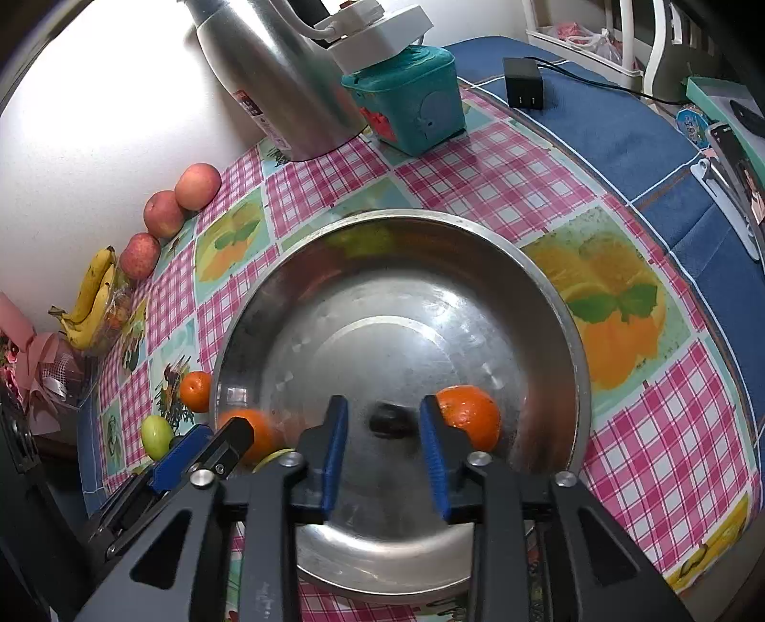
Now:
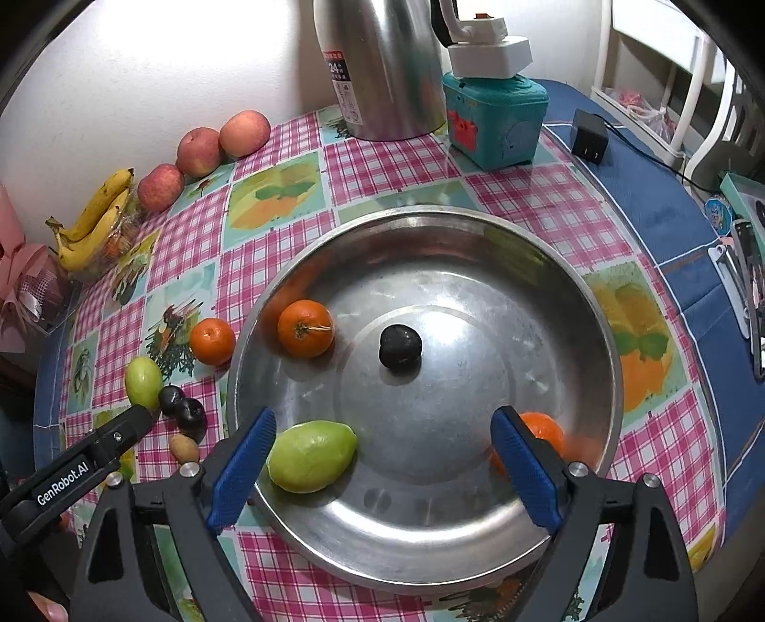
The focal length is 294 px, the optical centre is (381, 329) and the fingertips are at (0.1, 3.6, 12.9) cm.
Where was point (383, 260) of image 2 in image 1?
[322, 282]
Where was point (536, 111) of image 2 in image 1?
[443, 77]
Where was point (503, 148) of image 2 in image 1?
[421, 128]
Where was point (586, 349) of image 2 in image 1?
[538, 327]
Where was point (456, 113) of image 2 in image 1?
[366, 109]
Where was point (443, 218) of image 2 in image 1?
[363, 226]
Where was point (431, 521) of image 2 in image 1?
[404, 531]
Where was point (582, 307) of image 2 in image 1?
[524, 282]
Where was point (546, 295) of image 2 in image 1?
[484, 278]
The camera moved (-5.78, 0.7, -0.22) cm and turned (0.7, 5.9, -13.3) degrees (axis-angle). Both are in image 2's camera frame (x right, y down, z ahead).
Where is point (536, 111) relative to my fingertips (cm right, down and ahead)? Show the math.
Match in image 1: (443, 77)
Lens distortion: too large to triangulate
Estimated depth ≈ 17.0 cm
Right of the camera ≈ 13.0 cm
Down from the camera ≈ -18.3 cm
From the fingertips = (right, down, depth) - fingertips = (13.0, -18.3, 17.0) - (0.1, 3.6, 12.9) = (12.9, -21.9, 4.1) cm
Would closing now pinch that exact spot? no
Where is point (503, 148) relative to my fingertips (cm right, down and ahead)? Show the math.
Match in image 1: (421, 128)
Lens distortion: too large to triangulate
Estimated depth ≈ 20.5 cm
Right of the camera ≈ 10.6 cm
Down from the camera ≈ -15.8 cm
From the fingertips = (right, down, depth) - fingertips = (10.6, -15.8, 20.5) - (0.1, 3.6, 12.9) = (10.5, -19.4, 7.6) cm
Would closing now pinch that exact spot? no
